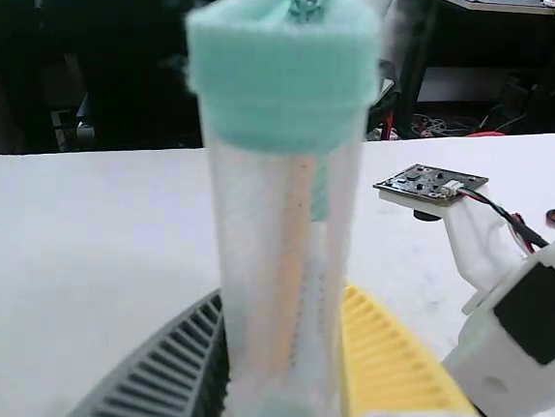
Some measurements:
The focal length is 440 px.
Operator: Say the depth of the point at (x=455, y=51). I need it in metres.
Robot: Roughly 2.024 metres from the viewpoint.
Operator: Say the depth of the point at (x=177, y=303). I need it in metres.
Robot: Roughly 0.295 metres from the viewpoint.
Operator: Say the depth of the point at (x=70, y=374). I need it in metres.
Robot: Roughly 0.247 metres from the viewpoint.
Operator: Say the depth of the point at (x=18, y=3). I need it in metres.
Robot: Roughly 1.232 metres from the viewpoint.
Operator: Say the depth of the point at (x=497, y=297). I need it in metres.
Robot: Roughly 0.167 metres from the viewpoint.
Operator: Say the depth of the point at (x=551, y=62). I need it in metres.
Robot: Roughly 1.802 metres from the viewpoint.
